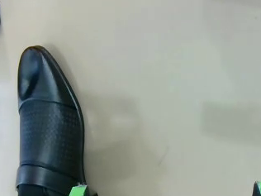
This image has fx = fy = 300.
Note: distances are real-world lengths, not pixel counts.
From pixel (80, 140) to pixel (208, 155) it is 0.15 m.
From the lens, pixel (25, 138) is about 0.33 m away.
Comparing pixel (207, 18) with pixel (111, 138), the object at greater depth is pixel (111, 138).
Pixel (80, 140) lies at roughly 0.35 m from the camera.
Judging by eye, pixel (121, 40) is 0.32 m from the camera.
